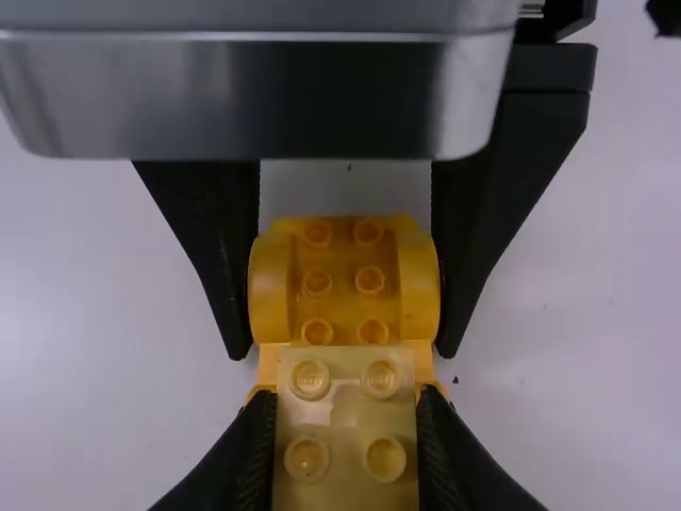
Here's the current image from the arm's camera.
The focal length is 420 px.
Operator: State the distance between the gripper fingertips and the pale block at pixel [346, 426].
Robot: 0.1 in.
